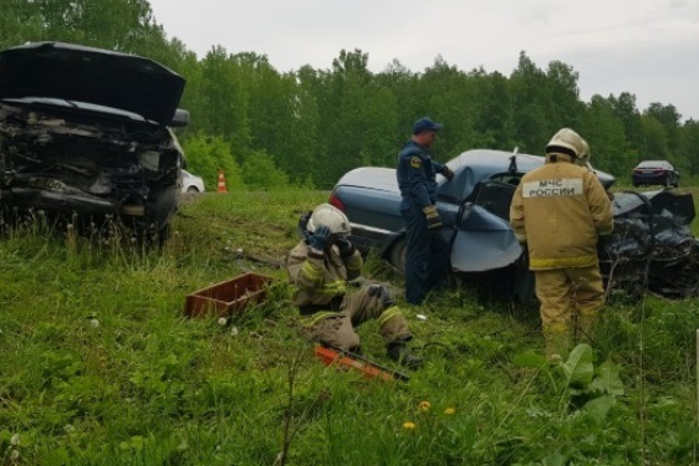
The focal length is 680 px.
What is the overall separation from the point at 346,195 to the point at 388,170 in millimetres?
815

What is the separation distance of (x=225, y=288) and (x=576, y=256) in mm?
2559

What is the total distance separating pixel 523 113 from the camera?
52501mm

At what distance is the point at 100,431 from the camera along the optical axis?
9.67ft

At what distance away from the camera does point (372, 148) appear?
45.5 meters

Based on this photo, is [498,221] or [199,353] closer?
[199,353]

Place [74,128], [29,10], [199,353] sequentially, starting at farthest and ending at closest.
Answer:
[29,10]
[74,128]
[199,353]

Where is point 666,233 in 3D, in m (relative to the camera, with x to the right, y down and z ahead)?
(2.51, 0.00, 5.55)

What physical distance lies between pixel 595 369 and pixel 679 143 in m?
79.0

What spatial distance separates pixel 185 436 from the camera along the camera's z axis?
2.86 meters

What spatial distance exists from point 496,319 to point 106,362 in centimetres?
320

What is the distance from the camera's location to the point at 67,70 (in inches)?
250

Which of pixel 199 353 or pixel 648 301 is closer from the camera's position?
pixel 199 353

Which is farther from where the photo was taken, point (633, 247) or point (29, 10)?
point (29, 10)

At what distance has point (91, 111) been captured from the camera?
5.87m

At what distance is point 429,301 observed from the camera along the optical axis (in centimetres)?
612

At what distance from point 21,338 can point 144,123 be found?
264 cm

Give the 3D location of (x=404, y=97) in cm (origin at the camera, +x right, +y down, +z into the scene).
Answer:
(414, -1020, 5099)

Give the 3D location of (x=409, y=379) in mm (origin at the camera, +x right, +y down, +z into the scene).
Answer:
(314, 771, 3624)

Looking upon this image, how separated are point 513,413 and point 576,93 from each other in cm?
5907

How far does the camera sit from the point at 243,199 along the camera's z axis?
12505mm

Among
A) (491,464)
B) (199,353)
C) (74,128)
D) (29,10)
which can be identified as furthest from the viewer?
(29,10)

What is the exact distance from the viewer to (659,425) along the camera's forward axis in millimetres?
3089
